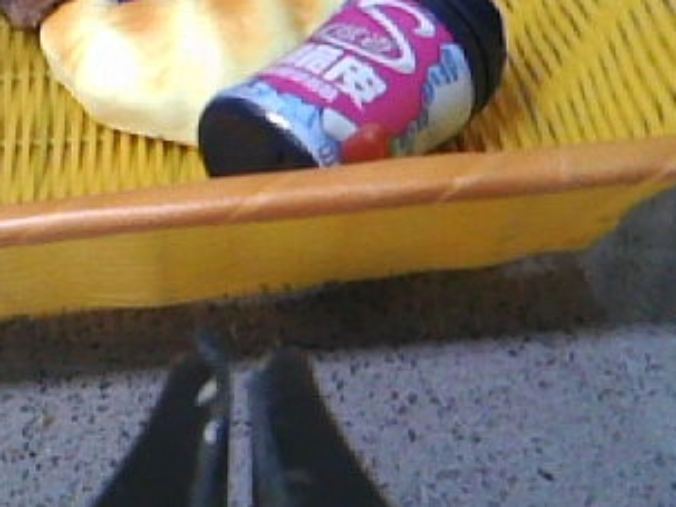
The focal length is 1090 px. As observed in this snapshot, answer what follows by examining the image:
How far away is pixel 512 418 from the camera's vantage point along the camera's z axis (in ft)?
0.911

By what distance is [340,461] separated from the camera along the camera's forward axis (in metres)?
0.091

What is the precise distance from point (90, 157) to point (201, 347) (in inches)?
3.08

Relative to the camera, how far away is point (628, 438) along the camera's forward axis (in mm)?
274

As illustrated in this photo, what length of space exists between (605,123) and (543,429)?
8.2 cm

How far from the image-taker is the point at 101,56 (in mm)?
322

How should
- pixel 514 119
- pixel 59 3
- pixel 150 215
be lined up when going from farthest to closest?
pixel 59 3 → pixel 514 119 → pixel 150 215

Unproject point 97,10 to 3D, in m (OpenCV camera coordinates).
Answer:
(-0.076, -0.076, 0.334)

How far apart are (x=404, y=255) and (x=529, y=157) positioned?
0.052 meters

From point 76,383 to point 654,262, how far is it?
0.522 ft

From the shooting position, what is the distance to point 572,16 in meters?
0.320

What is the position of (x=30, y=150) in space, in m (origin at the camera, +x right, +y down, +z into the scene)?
(-0.097, -0.032, 0.336)

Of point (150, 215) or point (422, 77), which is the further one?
point (422, 77)

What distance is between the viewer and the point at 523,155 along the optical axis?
0.226 metres

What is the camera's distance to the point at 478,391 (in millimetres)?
283

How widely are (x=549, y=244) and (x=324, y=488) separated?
0.198 meters

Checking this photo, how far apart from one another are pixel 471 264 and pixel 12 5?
184mm

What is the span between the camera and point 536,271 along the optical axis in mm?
309

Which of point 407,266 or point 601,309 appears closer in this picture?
point 407,266

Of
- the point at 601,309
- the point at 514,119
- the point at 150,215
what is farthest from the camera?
the point at 514,119

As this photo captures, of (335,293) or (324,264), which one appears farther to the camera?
(335,293)

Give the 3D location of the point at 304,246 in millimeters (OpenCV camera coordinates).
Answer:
(-8, -2, 250)

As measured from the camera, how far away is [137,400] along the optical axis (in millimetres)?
281
